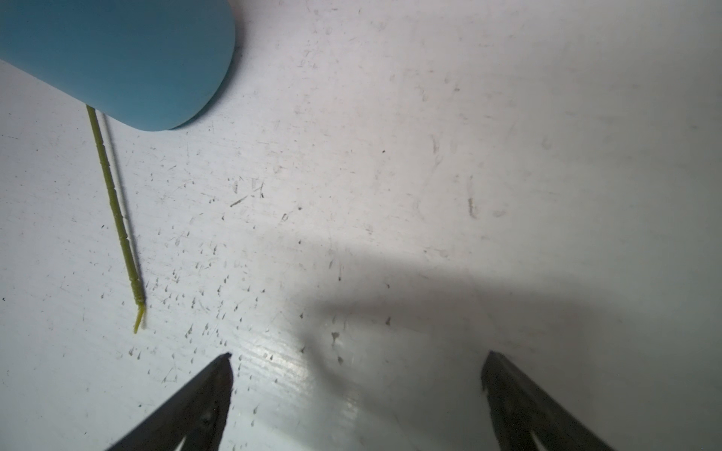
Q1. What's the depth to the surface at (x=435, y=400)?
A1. That's 0.101 m.

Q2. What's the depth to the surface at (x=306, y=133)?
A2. That's 0.138 m.

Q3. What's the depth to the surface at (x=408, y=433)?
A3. That's 0.102 m.

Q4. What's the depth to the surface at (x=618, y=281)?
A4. That's 0.091 m.

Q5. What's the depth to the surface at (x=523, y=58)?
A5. That's 0.113 m.

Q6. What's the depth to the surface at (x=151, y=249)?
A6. That's 0.155 m.

